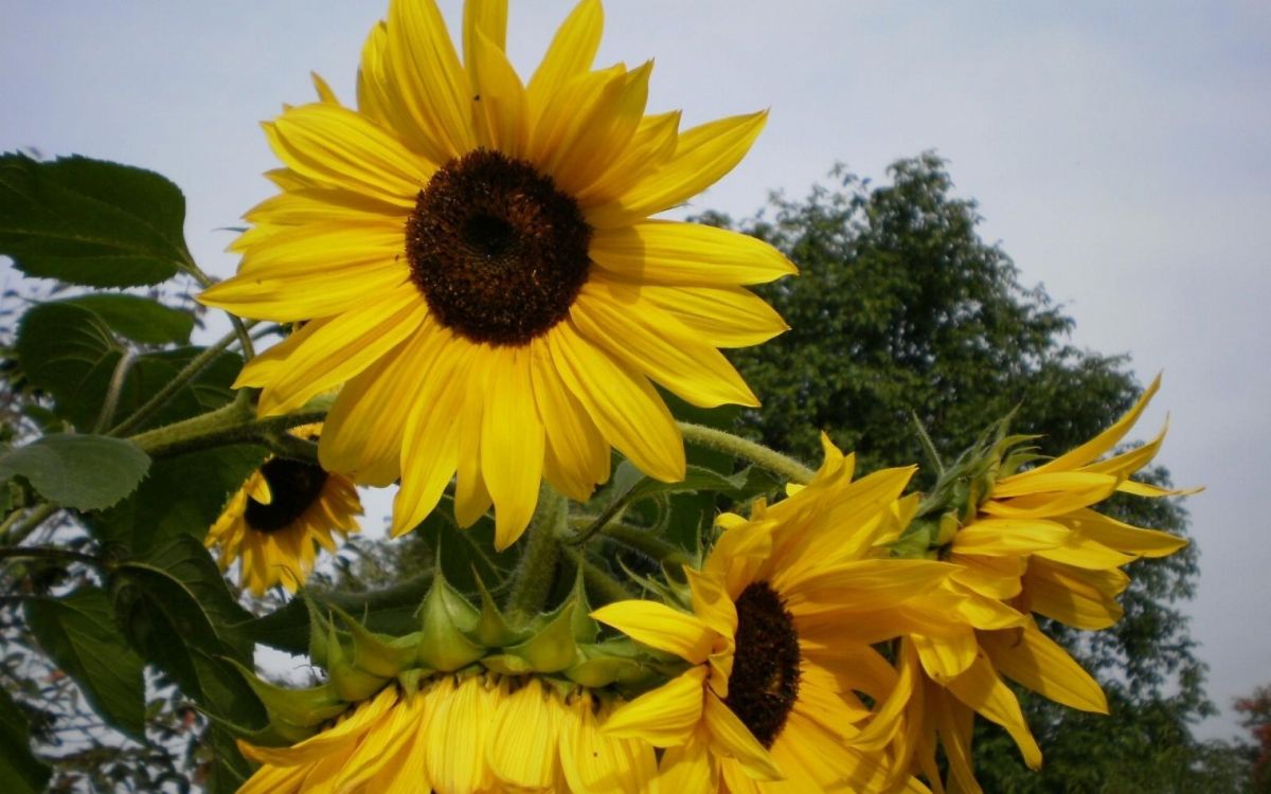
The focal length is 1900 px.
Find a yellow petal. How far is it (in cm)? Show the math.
Location: (432, 434)
Opposite edges: (407, 531), (455, 338)
Size in the image = sqrt((455 - 407)^2 + (531 - 338)^2) = 199 px
Physical size ≈ 6.3 cm
Depth = focal length * physical size / size in the image = 1900 * 6.3 / 199 = 60.2 cm
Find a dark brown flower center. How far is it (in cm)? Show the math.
Location: (497, 248)
Opposite edges: (451, 161), (540, 335)
Size in the image = sqrt((540 - 451)^2 + (335 - 161)^2) = 195 px
Physical size ≈ 6.5 cm
Depth = focal length * physical size / size in the image = 1900 * 6.5 / 195 = 63.3 cm
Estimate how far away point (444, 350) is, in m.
0.630
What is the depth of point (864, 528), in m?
0.570
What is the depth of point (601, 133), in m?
0.593
